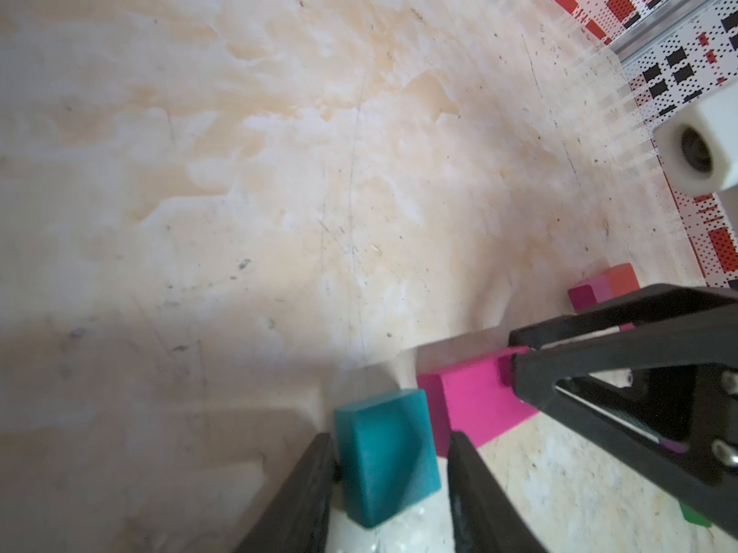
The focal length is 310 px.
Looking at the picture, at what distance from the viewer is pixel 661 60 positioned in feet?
1.694

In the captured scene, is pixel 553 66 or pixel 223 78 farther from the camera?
pixel 553 66

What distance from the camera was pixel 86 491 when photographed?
2.89 inches

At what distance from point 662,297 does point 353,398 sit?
0.467 feet

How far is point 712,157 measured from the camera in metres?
0.104

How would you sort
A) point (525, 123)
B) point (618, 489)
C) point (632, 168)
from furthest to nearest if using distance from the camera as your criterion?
1. point (632, 168)
2. point (525, 123)
3. point (618, 489)

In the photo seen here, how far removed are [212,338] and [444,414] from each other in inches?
3.20

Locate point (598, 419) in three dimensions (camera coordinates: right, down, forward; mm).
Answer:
(84, 49, 110)

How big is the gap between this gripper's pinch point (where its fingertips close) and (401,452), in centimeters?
0.6

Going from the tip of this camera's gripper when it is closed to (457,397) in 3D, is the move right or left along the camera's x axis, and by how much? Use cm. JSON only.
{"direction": "right", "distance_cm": 2.8}

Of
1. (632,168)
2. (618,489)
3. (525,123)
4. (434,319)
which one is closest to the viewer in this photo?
(434,319)

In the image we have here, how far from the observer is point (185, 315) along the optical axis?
9.1 cm

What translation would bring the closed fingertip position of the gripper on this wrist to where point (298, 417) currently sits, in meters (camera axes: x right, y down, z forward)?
(-0.028, -0.008, 0.004)

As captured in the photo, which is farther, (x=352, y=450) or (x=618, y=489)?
(x=618, y=489)

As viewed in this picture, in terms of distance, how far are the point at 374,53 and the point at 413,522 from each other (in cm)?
19.9

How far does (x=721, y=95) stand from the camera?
0.097 meters

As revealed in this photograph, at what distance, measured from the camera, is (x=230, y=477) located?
0.087 meters

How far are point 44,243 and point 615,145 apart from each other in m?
0.494

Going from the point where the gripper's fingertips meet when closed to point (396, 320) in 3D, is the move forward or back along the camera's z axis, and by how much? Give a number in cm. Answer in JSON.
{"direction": "forward", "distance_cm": 3.3}

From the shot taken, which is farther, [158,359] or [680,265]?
[680,265]

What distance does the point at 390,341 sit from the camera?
0.124m

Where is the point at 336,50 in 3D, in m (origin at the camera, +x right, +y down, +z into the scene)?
(-0.015, -0.101, 0.148)

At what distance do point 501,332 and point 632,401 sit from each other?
0.064 m

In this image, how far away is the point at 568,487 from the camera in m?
0.160

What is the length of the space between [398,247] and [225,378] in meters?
0.081

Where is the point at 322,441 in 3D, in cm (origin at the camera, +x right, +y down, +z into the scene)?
(-1.3, 4.4, 9.1)

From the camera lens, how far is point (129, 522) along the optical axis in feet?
0.248
